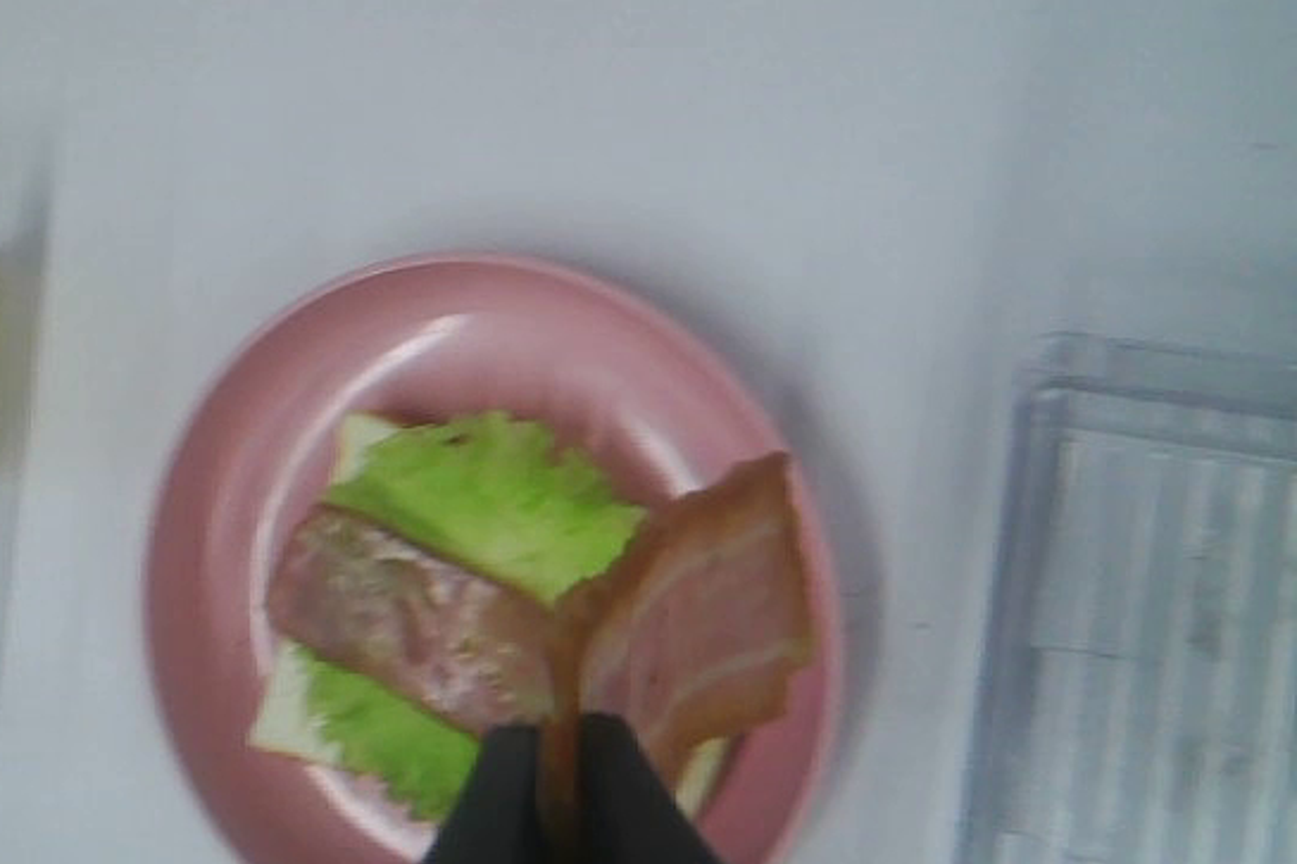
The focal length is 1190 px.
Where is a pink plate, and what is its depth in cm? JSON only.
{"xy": [422, 339], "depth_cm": 35.5}
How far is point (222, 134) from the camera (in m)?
0.386
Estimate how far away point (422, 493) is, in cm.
33.5
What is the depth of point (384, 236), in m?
0.371
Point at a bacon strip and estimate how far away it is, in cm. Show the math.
Pixel: (443, 636)
Endpoints: (389, 686), (451, 562)
Apparent size = √((451 − 389)² + (686 − 562)²) = 139 px
Real size ≈ 3.9 cm
Distance = focal length × real size / apparent size = 1190 × 3.9 / 139 = 33.4 cm
